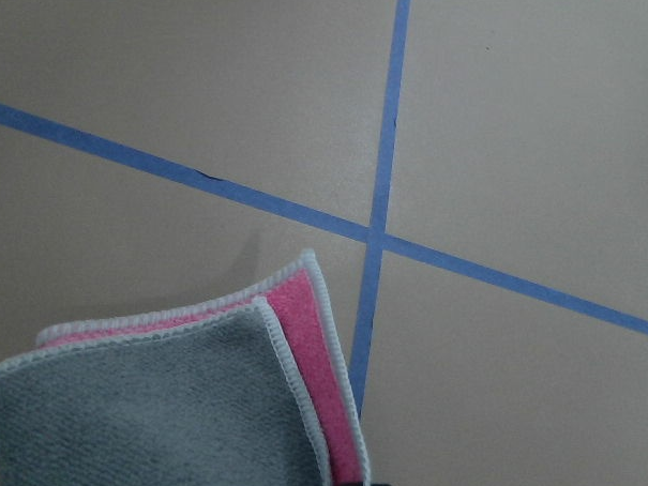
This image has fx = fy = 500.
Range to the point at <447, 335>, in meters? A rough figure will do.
Around 0.27 meters.

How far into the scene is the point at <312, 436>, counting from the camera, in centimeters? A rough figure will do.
Roughly 21 centimeters from the viewpoint.

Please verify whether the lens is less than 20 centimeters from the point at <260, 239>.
no

